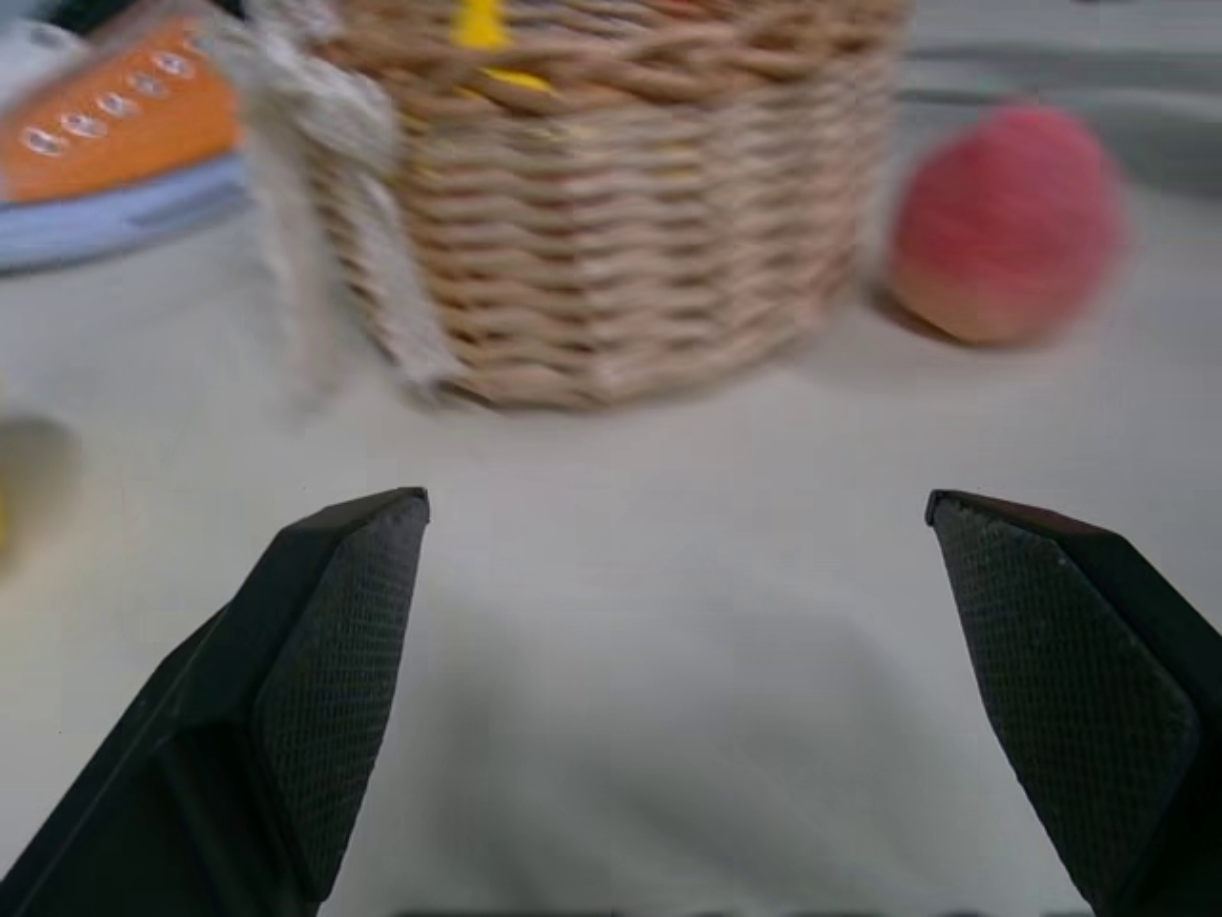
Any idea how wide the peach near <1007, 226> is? The peach near <1007, 226>: about 6.6 cm.
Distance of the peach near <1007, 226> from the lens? The peach near <1007, 226> sits about 21.3 cm away.
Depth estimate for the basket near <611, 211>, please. 18.7 cm, roughly.
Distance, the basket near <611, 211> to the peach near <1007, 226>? Just about 11.6 cm.
